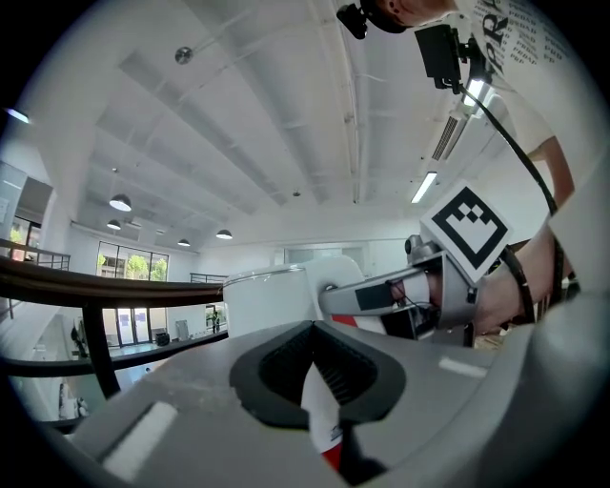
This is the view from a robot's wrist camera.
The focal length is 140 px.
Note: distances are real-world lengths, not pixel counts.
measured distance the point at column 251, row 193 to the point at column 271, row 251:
2.11 m
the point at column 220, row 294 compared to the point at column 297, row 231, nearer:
the point at column 220, row 294
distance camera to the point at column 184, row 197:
3.80 m
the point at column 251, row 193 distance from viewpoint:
4.23 m
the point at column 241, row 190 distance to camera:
4.04 m
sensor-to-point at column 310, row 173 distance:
3.40 m
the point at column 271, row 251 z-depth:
5.08 m
